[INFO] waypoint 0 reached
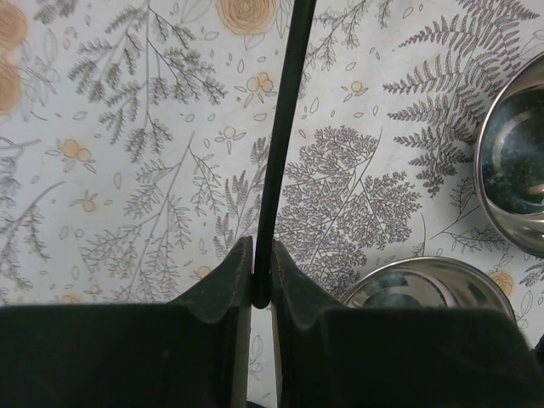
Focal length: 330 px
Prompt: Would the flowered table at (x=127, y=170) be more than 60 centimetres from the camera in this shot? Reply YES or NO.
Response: NO

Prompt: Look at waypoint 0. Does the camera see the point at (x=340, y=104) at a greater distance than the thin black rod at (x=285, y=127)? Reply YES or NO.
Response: YES

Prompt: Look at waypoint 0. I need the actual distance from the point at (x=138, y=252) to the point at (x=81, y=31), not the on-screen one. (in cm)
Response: 16

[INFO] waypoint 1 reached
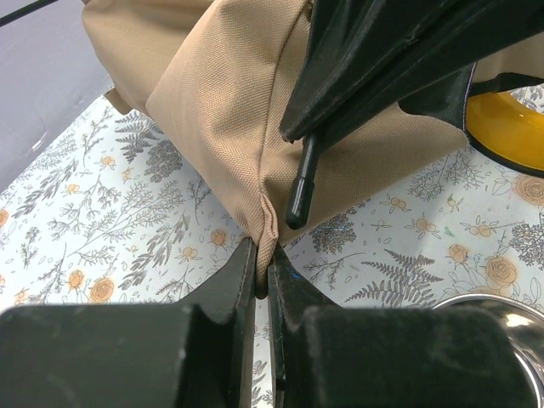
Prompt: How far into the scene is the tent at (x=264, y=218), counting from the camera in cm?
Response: 12

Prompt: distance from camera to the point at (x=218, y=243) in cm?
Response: 38

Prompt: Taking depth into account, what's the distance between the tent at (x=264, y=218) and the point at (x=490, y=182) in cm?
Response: 34

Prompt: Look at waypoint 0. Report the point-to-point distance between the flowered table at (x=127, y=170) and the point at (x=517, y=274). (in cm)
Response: 31

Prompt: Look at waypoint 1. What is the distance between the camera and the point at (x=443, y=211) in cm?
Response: 36

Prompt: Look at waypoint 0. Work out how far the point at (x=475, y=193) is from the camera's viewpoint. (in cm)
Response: 25

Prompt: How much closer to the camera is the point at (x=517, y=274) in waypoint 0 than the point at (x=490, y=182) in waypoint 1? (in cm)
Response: 10

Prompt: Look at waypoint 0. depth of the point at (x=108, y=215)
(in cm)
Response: 24

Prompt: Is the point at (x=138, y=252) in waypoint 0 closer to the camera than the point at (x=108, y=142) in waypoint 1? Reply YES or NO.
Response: YES

